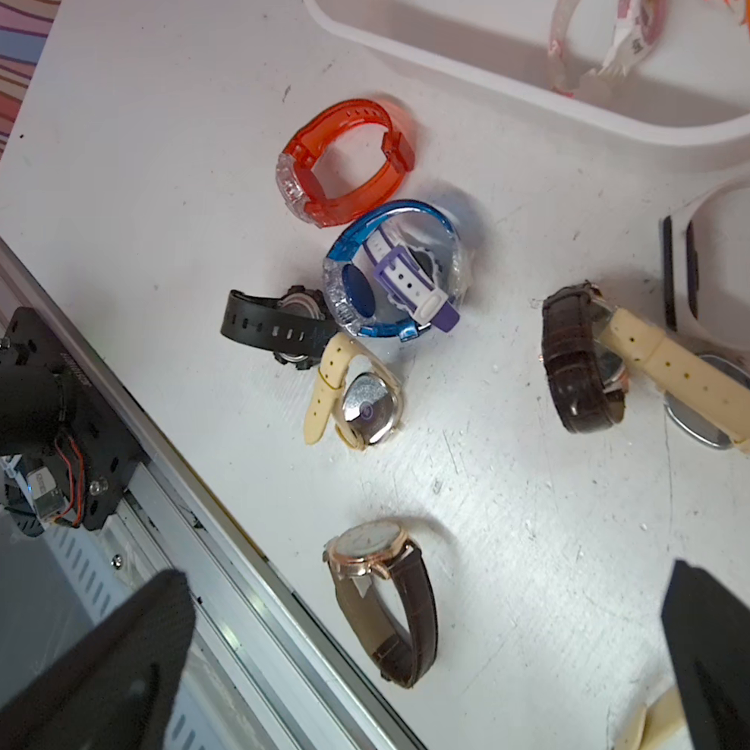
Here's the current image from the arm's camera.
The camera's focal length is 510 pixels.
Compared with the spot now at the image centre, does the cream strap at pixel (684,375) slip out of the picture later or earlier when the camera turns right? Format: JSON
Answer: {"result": "later"}
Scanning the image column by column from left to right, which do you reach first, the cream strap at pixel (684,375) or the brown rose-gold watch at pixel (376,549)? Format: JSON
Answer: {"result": "the brown rose-gold watch"}
